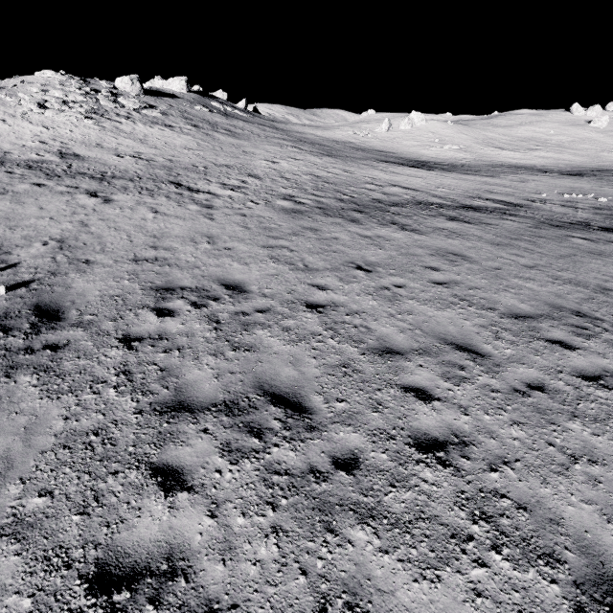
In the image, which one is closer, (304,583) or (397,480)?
(304,583)

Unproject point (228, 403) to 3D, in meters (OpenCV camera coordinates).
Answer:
(-1.28, 1.60, 5.04)

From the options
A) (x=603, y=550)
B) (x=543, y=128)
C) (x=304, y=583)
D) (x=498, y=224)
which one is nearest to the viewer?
(x=304, y=583)

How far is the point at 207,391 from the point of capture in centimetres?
523

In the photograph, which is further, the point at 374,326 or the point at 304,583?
the point at 374,326

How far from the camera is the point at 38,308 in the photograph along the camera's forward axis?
6.97m

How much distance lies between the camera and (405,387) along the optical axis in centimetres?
557

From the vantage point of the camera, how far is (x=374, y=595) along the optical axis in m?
3.12

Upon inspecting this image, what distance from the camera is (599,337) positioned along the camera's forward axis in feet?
23.8

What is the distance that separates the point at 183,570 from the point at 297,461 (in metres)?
1.69

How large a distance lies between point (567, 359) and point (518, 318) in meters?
1.53

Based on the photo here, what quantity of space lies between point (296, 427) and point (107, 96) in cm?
4670

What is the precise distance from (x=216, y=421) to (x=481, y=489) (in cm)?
382

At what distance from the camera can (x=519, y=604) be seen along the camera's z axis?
3119 mm

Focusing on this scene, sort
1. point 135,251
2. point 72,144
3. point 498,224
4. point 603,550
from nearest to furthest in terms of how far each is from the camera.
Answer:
point 603,550 → point 135,251 → point 498,224 → point 72,144

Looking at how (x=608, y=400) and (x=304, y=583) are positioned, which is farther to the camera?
(x=608, y=400)

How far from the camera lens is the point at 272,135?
1594 inches

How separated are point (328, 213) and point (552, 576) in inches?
550

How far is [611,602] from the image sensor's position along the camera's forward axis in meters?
3.17

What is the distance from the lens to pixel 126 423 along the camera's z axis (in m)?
4.61

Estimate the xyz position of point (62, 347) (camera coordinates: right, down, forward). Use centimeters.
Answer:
(-473, 79, 595)

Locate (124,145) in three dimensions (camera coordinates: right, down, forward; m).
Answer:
(-14.82, -13.11, 24.89)

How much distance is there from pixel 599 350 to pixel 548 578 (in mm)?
5619
